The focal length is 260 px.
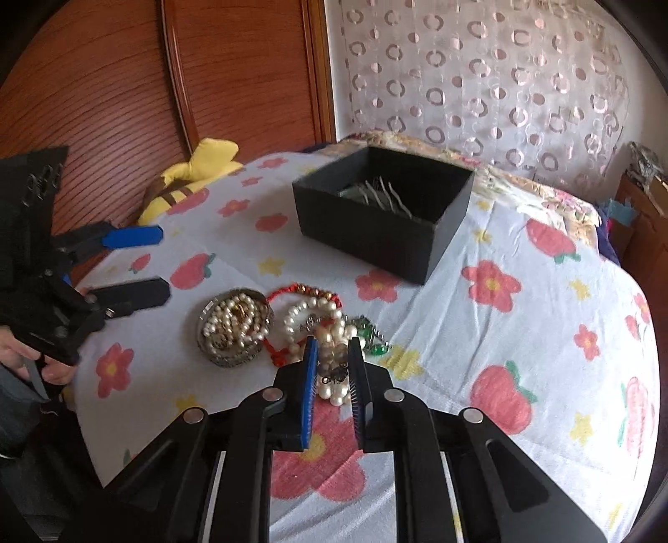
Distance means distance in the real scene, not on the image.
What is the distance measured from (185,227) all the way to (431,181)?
30.0 cm

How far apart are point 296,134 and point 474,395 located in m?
1.259

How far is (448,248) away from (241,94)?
0.977 meters

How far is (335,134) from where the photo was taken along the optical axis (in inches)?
82.01

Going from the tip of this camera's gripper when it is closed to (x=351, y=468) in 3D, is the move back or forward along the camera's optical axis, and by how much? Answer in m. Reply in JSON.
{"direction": "back", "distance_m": 0.022}

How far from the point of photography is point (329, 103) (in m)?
1.828

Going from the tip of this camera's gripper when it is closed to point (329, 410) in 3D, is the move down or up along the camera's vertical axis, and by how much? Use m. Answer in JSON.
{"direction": "down", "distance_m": 0.036}

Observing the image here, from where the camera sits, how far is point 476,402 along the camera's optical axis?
0.123m

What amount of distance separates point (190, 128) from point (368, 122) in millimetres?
1673

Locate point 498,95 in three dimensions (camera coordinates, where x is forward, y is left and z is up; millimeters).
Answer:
(1134, -1140, 1282)

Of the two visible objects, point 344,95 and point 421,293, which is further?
point 344,95

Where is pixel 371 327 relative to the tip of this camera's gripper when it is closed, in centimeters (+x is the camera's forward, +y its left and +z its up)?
(2.8, -2.3, 0.8)

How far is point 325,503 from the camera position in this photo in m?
0.094

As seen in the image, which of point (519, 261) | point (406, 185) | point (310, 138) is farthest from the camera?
point (310, 138)

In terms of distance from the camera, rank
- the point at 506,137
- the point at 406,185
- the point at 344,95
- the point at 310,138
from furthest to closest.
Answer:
the point at 344,95 > the point at 506,137 > the point at 310,138 > the point at 406,185

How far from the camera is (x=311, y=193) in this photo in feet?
0.650

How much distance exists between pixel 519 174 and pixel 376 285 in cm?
200.9

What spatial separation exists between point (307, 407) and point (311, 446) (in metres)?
0.064

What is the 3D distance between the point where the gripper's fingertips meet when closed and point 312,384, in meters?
0.044

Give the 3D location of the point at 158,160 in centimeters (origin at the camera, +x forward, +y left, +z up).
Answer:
(64.0, 57.9, 40.3)

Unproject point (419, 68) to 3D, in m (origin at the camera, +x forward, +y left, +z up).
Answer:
(1.315, -0.638, 1.557)

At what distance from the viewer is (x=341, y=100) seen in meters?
1.837

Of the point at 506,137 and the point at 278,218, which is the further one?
the point at 506,137

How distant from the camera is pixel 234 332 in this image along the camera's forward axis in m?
0.164

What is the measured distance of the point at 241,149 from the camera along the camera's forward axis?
876mm

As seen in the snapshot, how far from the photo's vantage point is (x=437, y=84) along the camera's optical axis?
4.399 ft

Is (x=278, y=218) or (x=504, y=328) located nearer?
(x=504, y=328)
